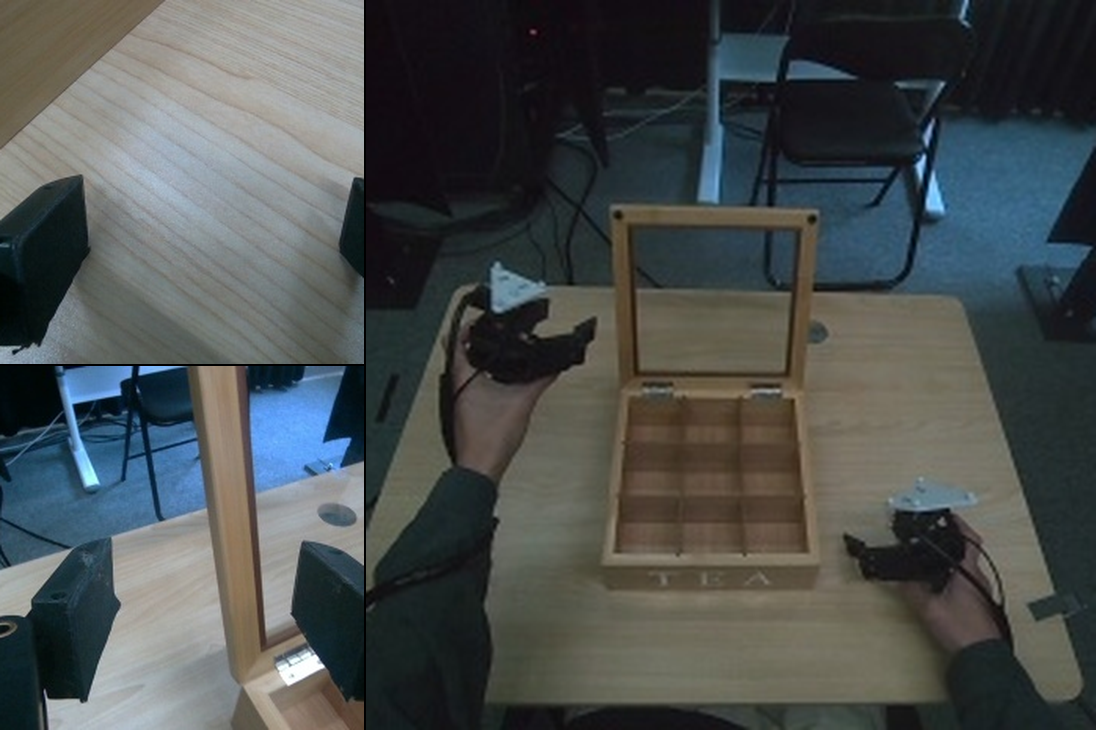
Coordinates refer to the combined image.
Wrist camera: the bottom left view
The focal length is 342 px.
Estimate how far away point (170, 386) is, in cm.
119.7
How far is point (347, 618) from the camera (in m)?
0.078
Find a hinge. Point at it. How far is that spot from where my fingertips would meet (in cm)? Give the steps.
Where the fingertips would meet: pixel (202, 577), depth ≈ 11.4 cm
Hinge: pixel (297, 663), depth ≈ 22.9 cm
Forward = object depth - fingertip depth = 22.9 - 11.4 = 11.5 cm
Right of the fingertips ≈ 7.3 cm
Down from the fingertips ≈ 6.6 cm
Distance = √(forward² + right² + down²) = √(11.5² + 7.3² + 6.6²) = 15.1 cm
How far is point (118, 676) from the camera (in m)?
0.303
